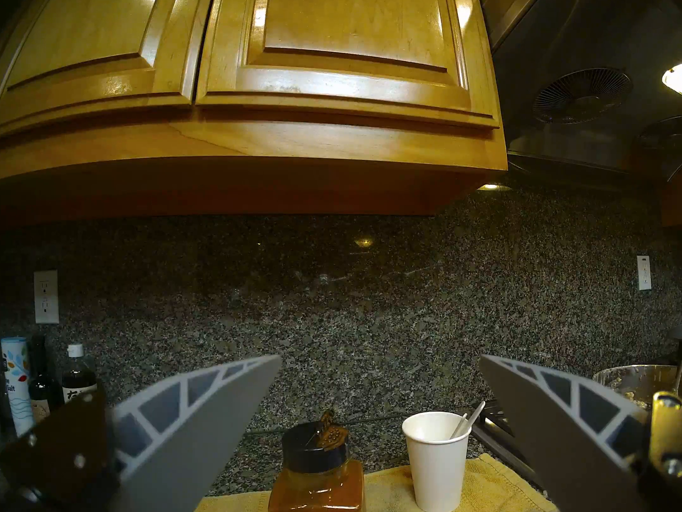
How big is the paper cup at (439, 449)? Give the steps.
Real span ≈ 12.6 cm
Opposite edges: (433, 411), (451, 511)
Apparent span = √((451 − 433)² + (511 − 411)²) = 102 px
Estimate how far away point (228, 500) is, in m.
0.374
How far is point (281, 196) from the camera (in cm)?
53.1
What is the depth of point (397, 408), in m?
0.673
